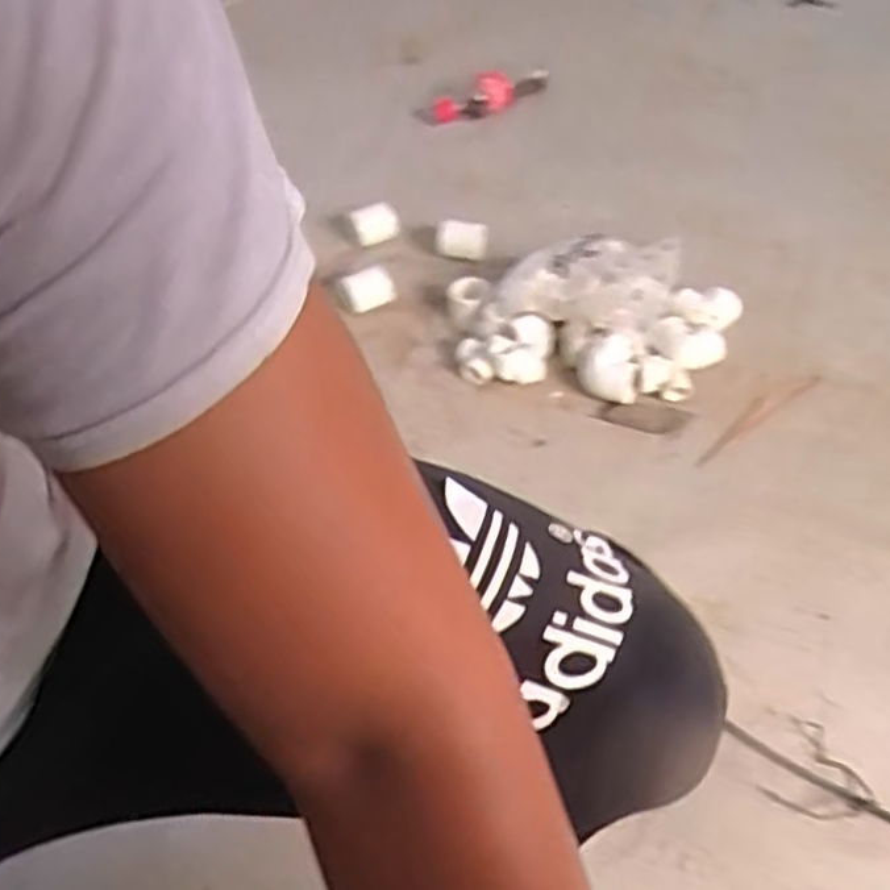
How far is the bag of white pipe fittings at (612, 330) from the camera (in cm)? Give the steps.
Opposite edges: (445, 293), (741, 315)
Actual size: about 30.5 cm
Size in pixels = sqrt((741 - 445)^2 + (315 - 293)^2) = 297 px
Focal length: about 910 px
Depth = focal length * actual size / size in pixels = 910 * 30.5 / 297 = 93.5 cm
